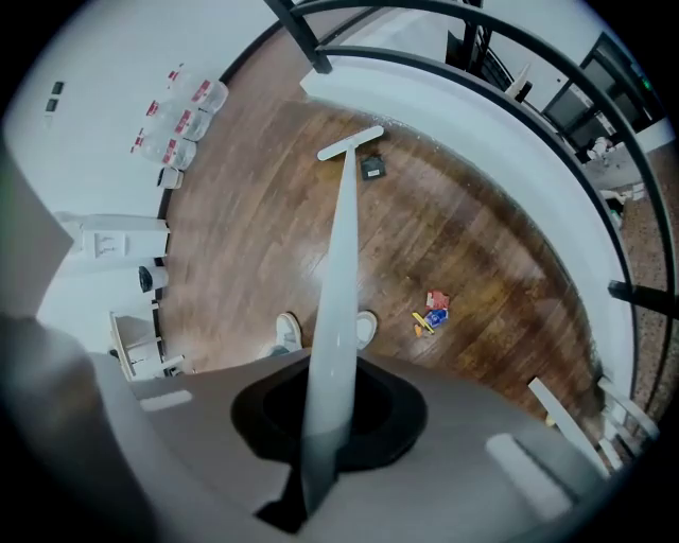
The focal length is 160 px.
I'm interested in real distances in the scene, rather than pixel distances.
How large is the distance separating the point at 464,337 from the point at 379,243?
0.440 meters

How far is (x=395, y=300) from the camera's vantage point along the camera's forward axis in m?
0.505

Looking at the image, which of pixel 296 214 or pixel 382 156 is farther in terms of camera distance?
pixel 296 214

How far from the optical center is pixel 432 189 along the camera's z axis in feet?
1.411

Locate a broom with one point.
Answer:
(335,297)

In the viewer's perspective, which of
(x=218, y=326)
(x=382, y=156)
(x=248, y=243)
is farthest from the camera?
(x=218, y=326)

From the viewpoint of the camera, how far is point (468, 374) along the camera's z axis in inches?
16.74

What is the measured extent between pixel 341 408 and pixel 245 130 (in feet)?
3.910

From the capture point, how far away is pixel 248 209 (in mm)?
694

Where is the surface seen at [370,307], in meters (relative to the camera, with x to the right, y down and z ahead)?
(0.118, 0.137, 0.536)

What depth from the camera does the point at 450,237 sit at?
1.401 ft

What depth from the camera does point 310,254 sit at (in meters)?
0.597

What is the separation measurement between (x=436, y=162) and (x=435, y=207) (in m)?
0.155

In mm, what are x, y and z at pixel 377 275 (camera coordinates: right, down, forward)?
(135, 25, 519)

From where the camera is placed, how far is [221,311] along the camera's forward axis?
858 millimetres

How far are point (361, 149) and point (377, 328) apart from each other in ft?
2.117

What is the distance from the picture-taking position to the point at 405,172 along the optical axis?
452 millimetres

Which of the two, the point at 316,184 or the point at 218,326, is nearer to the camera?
the point at 316,184
